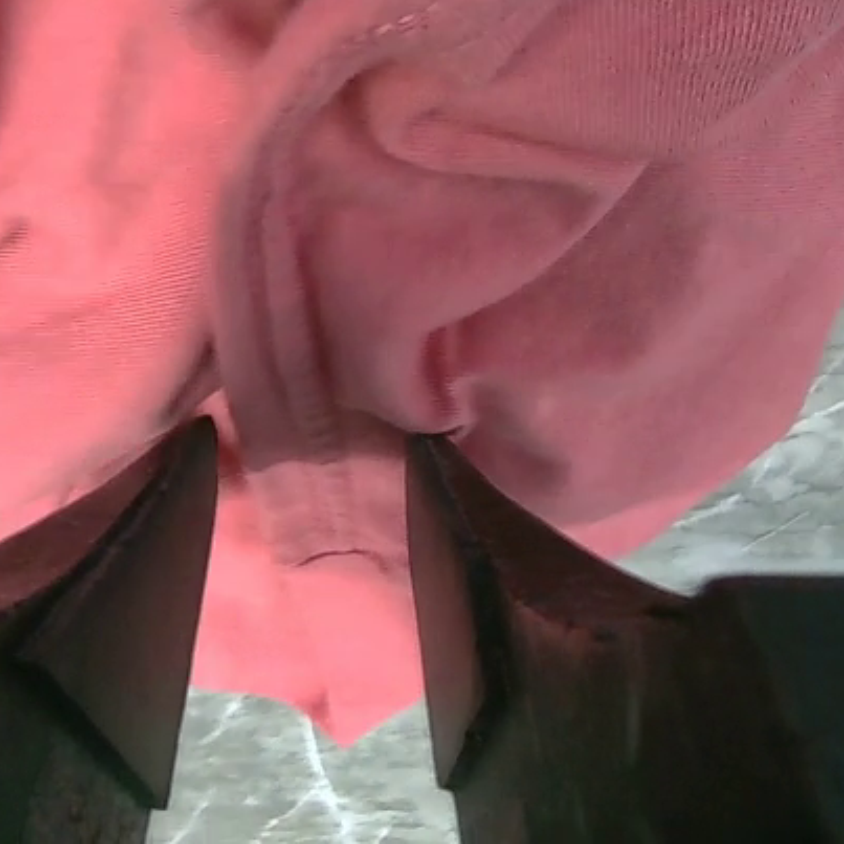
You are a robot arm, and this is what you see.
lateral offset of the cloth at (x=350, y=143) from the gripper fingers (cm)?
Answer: 0.7 cm to the right
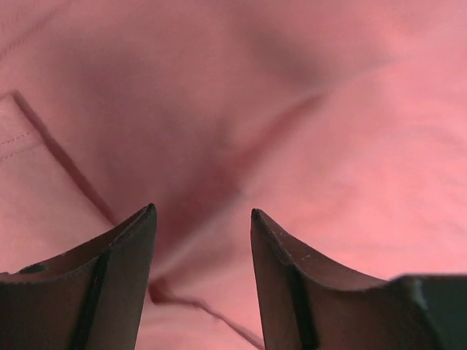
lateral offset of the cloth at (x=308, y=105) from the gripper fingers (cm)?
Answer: 5.5 cm to the right
